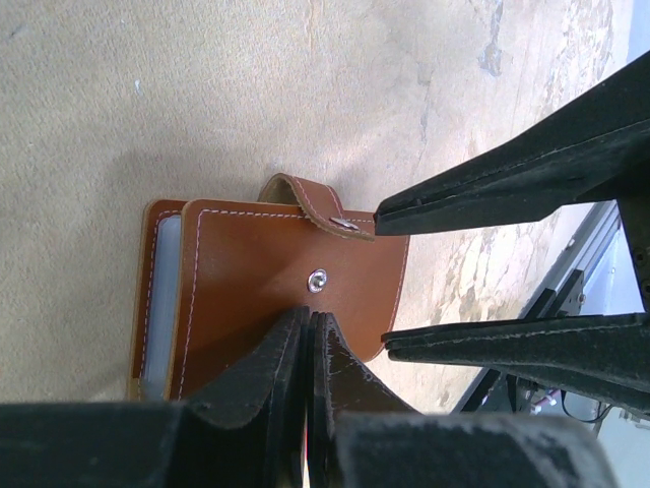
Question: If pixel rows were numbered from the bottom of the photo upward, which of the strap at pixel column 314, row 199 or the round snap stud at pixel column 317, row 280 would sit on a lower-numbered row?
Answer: the round snap stud

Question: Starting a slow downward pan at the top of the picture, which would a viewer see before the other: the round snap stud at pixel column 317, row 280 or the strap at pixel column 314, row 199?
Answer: the strap

